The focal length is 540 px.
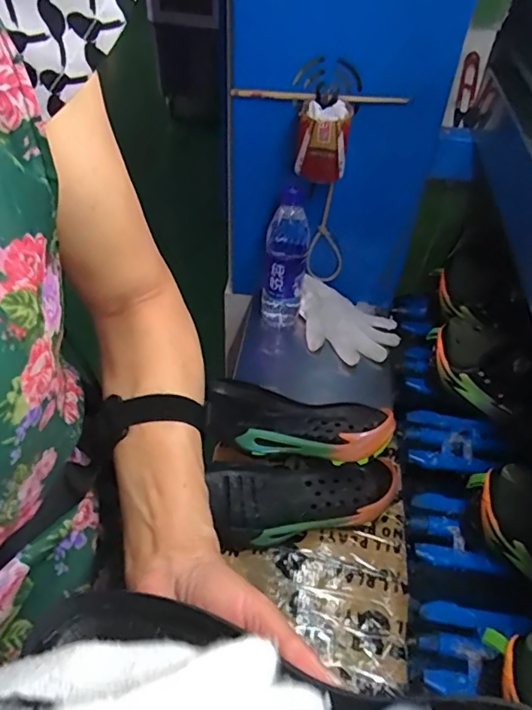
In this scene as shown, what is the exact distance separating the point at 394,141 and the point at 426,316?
0.332 m

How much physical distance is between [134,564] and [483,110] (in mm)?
717

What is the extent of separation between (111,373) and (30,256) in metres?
0.174

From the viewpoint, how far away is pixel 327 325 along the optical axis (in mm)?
856

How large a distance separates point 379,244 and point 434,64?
0.278 meters

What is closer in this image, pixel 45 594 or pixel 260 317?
pixel 45 594

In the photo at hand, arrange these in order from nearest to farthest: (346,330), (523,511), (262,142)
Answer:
1. (523,511)
2. (262,142)
3. (346,330)

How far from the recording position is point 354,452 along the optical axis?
61.0 cm

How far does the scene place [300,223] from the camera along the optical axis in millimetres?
790

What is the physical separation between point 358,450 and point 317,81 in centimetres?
48.0

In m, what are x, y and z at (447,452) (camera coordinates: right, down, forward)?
(0.254, 0.136, 0.751)

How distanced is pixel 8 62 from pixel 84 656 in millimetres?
218

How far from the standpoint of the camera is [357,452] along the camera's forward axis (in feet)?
1.997

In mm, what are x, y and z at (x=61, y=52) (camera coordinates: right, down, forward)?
(-90, -132, 235)

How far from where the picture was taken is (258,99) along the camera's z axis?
0.720 meters

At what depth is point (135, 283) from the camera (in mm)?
379

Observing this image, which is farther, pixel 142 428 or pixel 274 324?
pixel 274 324

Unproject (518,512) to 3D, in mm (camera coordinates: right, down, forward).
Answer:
(274, 170, 581)

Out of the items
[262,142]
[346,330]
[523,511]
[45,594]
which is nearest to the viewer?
[45,594]

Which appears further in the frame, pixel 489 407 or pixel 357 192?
pixel 357 192

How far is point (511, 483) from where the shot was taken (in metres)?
0.583

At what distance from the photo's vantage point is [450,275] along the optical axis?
90.4 cm

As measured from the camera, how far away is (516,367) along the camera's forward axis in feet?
2.341
